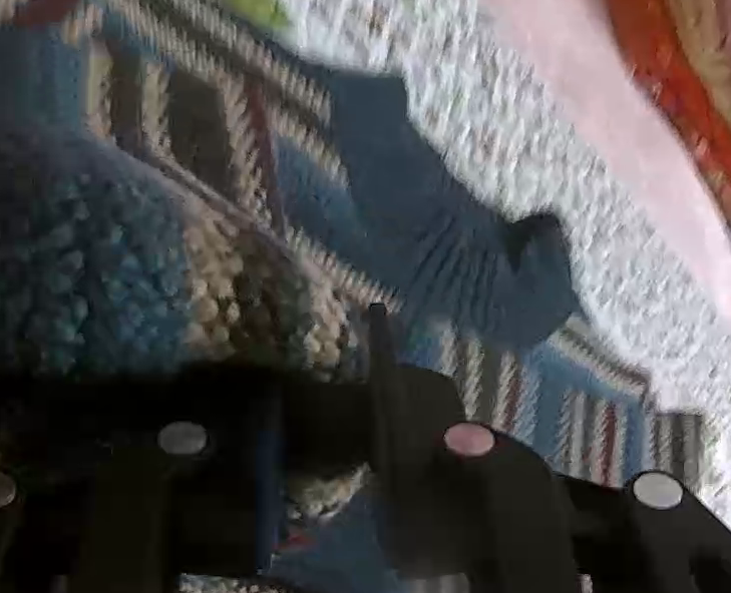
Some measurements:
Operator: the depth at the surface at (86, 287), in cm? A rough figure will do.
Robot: About 8 centimetres
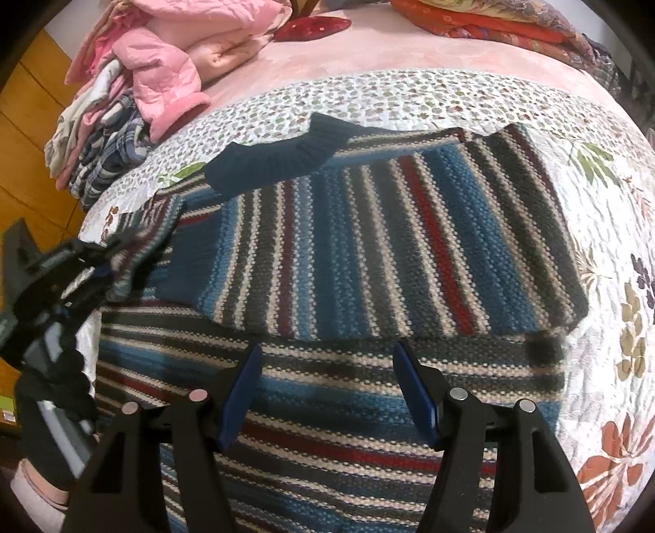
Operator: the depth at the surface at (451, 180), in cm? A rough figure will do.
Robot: About 17 centimetres
